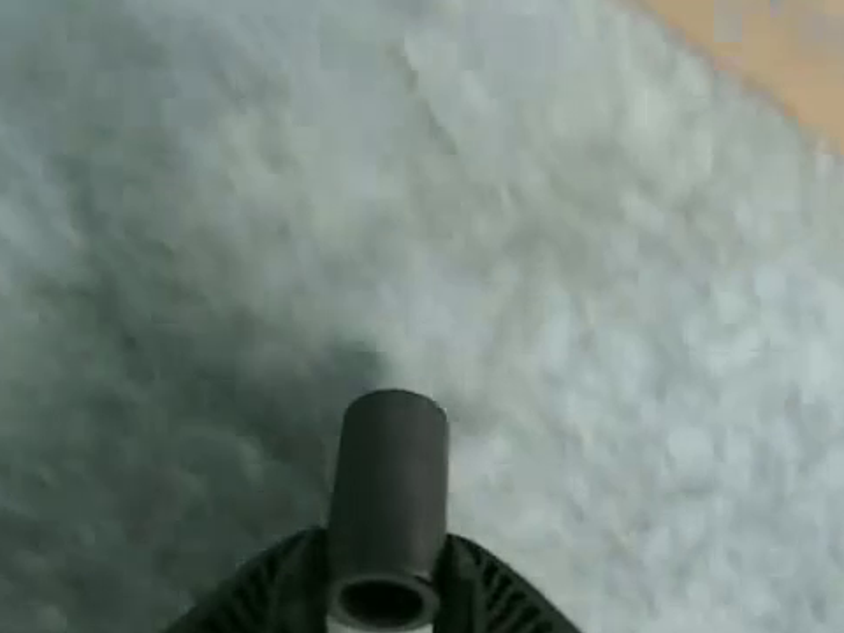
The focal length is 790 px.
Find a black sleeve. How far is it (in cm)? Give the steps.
Position in the image: (387, 494)
Endpoints: (382, 632), (392, 389)
Span in pixels = sqrt((392 - 382)**2 + (632 - 389)**2) = 243 px
Physical span ~ 3.9 cm
Distance = focal length * physical span / span in pixels = 790 * 3.9 / 243 = 12.7 cm
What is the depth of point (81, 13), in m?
0.168
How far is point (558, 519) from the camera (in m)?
0.169
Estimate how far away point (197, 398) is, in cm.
15.3
